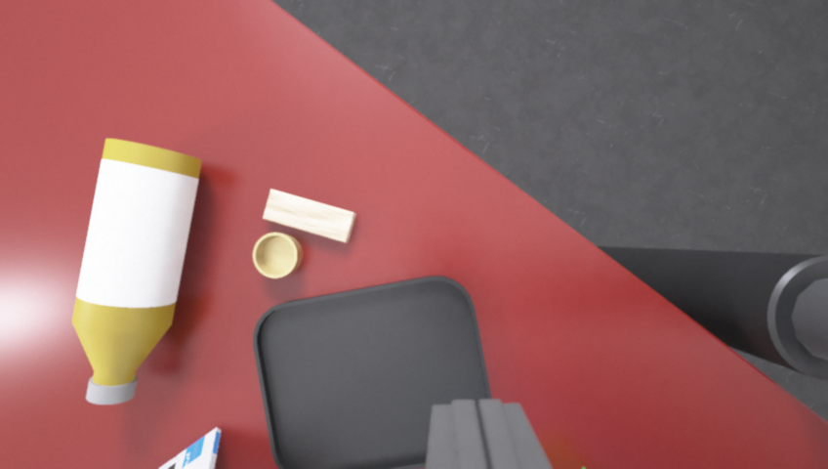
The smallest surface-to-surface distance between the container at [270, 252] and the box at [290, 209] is 0.007 m.
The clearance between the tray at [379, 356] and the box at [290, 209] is 0.038 m.
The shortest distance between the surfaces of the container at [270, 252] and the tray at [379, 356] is 0.021 m.
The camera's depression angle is 86°.
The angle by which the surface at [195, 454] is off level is 58°.
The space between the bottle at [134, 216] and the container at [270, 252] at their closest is 0.052 m.
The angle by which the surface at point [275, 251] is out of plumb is 90°.
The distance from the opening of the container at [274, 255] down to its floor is 0.013 m.
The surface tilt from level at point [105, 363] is 30°.
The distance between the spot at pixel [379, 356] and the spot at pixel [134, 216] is 0.203 m.
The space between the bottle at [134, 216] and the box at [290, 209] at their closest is 0.053 m.
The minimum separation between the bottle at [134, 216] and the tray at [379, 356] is 0.063 m.
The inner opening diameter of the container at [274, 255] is 0.031 m.
